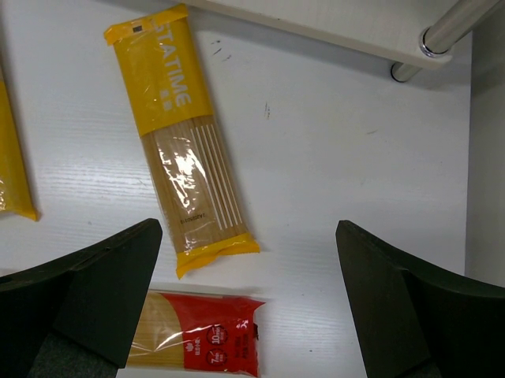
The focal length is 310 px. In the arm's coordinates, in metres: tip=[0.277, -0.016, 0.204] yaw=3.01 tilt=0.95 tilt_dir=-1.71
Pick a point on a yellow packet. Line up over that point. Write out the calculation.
Yellow packet: pixel (185, 150)
Spot straight below the gripper: (254, 217)
Error right in the image ≈ -0.072 m
Error up in the image ≈ 0.070 m
Image right, in the arm's axes = (cos(yaw), sin(yaw)) = (cos(3.01), sin(3.01)) = (-0.991, 0.131)
Image up, in the arm's axes = (-sin(yaw), cos(yaw)) = (-0.131, -0.991)
Move = error right * image right + error up * image up = -0.072 * (-0.991, 0.131) + 0.070 * (-0.131, -0.991) = (0.062, -0.079) m
Goal = tip + move = (0.277, -0.016) + (0.062, -0.079) = (0.339, -0.095) m
Length of the move = sqrt(0.062^2 + (-0.079)^2) = 0.100 m
Already lined up (within 0.02 m)? 0.100 >= 0.02, so no
